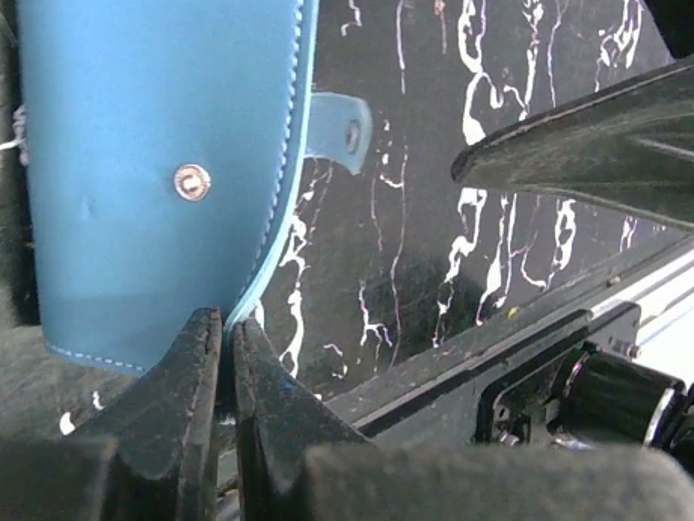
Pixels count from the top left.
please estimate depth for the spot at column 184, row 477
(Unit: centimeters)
Maybe 6.0 centimeters.
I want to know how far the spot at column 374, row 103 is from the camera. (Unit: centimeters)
Around 26.3 centimeters.
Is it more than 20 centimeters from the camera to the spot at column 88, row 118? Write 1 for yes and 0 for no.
0
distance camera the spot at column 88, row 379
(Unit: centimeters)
About 19.6 centimeters from the camera.
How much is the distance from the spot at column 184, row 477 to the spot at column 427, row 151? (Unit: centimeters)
About 25.1 centimeters apart.
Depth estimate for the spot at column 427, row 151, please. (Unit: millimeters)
Approximately 296 millimeters.
